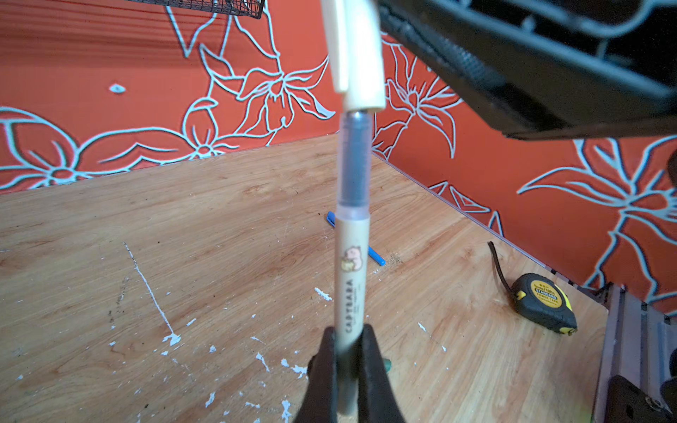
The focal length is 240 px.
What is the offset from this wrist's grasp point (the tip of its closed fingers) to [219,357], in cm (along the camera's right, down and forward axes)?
(-13.4, 10.5, 16.2)

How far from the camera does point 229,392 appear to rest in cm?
23.6

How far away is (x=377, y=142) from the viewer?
786 mm

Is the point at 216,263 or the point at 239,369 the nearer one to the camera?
the point at 239,369

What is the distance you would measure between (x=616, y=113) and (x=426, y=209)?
492 mm

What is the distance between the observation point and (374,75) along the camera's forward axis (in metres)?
0.06

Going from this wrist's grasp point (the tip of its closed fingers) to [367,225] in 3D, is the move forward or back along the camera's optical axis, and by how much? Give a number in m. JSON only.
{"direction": "back", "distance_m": 0.018}

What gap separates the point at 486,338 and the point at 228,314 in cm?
33.8

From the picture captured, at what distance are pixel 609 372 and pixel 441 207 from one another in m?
0.33

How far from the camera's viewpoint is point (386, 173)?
2.034ft

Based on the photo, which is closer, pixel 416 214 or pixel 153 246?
pixel 153 246

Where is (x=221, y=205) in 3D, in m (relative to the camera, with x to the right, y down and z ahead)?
(-0.223, 0.004, 0.433)

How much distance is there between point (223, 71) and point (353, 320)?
589 mm

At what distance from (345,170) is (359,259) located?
0.092ft

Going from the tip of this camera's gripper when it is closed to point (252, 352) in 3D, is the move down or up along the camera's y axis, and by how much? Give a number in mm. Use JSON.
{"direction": "down", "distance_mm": 105}

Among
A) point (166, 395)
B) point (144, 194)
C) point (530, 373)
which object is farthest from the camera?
point (144, 194)

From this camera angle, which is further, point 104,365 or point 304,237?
point 304,237

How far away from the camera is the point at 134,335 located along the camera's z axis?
25.9 centimetres

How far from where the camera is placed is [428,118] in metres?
0.63

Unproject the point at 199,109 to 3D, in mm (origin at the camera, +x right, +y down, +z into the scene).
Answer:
(-317, -192, 520)

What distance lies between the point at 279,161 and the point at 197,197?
202mm

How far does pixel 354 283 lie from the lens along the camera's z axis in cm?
8.0

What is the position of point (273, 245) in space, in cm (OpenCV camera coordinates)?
(-11.4, 6.4, 38.3)

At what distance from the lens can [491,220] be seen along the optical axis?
0.58 m

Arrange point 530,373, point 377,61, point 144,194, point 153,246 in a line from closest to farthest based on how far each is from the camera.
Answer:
point 377,61 → point 530,373 → point 153,246 → point 144,194

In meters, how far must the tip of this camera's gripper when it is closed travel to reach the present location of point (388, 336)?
0.24

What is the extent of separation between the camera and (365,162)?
68mm
